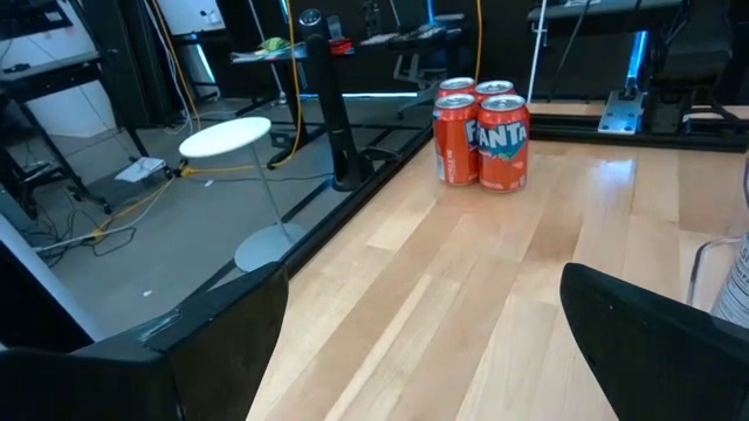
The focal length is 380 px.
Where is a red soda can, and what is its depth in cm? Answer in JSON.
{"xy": [489, 88], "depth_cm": 54.8}
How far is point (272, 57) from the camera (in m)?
2.919
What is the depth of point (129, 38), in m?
4.177
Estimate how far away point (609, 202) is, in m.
0.475
